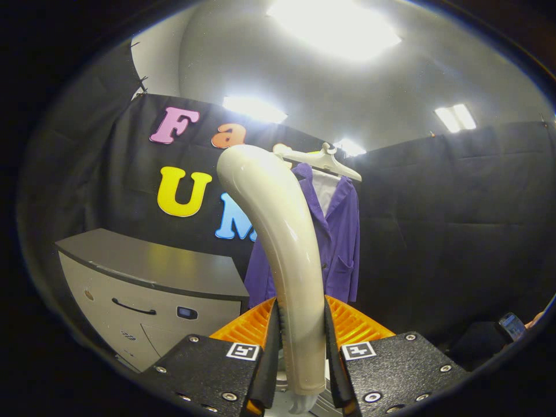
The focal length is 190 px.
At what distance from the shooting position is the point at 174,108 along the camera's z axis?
0.957 meters

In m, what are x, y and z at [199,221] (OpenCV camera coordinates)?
(-0.451, 0.080, 1.022)

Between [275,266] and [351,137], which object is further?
[351,137]

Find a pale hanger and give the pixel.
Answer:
(322, 159)

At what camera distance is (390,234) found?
3.129ft

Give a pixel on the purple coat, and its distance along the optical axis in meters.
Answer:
[339, 231], 0.672 meters

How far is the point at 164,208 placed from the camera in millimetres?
930

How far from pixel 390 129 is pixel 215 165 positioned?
116.45 inches

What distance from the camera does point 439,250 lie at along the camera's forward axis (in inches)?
25.25

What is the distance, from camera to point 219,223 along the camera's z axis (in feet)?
3.535

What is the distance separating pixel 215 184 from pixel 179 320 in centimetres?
89.9

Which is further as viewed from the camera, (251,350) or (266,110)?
(266,110)

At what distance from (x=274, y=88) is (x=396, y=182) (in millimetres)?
2446

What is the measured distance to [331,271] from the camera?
2.047 ft

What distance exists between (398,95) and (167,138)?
303.2 cm

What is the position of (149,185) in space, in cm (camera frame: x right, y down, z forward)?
(-73.4, -15.4, 88.9)

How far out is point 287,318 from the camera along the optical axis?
0.108 metres

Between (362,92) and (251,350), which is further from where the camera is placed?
(362,92)

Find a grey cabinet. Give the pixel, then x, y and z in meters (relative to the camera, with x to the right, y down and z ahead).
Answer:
(157, 278), at (-0.282, 0.176, 0.340)

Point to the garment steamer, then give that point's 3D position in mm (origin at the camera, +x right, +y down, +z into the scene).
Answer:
[287, 243], at (6, 25, 117)

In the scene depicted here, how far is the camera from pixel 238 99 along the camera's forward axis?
8.604 feet
